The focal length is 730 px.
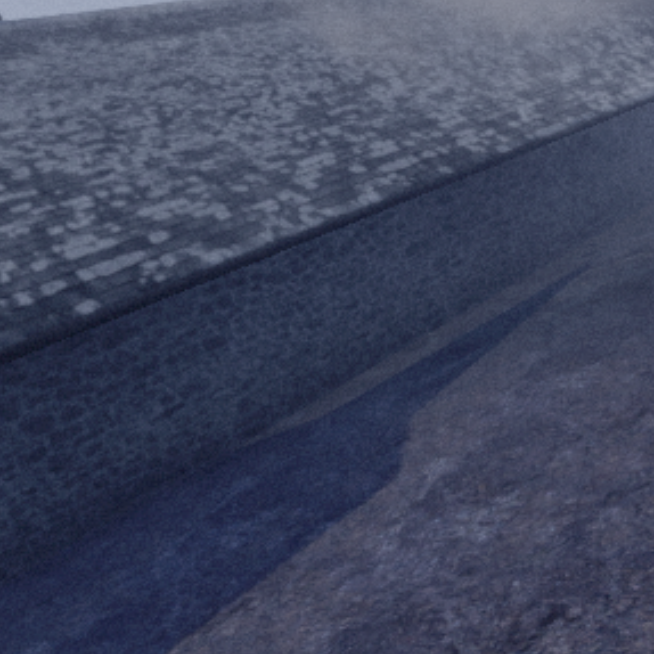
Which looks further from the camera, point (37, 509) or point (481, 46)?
point (481, 46)

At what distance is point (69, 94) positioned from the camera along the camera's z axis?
630 inches

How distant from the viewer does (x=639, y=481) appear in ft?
21.1

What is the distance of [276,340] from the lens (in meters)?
13.1

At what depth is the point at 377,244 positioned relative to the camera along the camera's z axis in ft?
47.5

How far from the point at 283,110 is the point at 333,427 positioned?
816cm

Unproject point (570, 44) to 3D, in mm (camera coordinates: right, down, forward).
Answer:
(7758, -8960, 22019)

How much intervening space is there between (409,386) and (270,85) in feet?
29.0

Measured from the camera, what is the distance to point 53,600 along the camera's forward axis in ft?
31.0

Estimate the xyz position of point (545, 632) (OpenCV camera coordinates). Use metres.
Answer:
(1.60, 2.22, 5.11)

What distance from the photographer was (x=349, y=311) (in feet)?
46.0

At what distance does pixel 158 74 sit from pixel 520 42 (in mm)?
10887

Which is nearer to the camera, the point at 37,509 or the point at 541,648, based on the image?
the point at 541,648

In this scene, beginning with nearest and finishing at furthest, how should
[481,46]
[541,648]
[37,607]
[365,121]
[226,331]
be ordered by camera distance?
1. [541,648]
2. [37,607]
3. [226,331]
4. [365,121]
5. [481,46]

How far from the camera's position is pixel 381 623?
6.10 meters

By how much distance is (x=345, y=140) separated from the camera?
15.9 m

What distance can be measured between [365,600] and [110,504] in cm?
604

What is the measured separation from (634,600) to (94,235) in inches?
401

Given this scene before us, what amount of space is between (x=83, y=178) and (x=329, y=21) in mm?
10061

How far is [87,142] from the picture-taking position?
1470cm

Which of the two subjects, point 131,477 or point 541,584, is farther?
point 131,477

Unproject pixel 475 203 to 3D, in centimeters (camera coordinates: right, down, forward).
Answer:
(340, -278, 1607)

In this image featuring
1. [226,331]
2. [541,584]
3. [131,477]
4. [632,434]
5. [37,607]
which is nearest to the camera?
[541,584]
